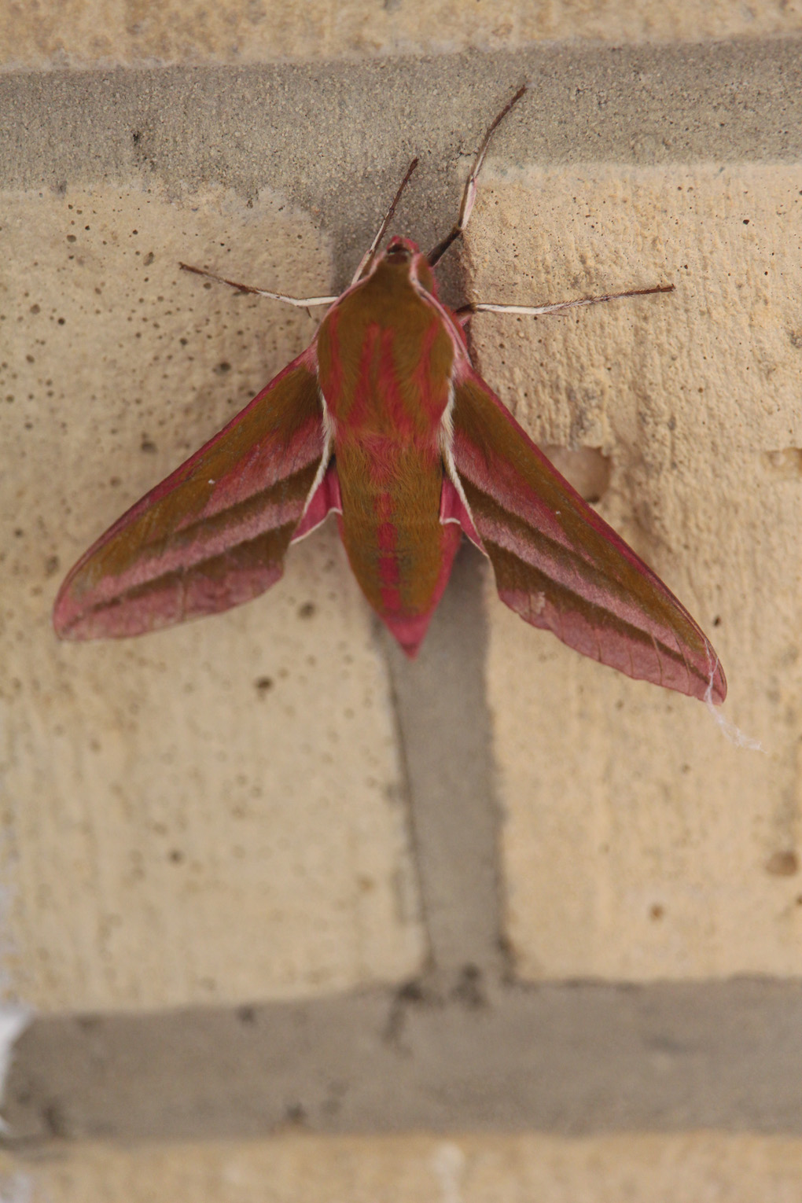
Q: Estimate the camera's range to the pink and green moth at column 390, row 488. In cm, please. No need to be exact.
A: Estimated at 11 centimetres.
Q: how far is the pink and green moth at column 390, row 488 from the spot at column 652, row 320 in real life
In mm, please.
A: Roughly 26 millimetres in a straight line.
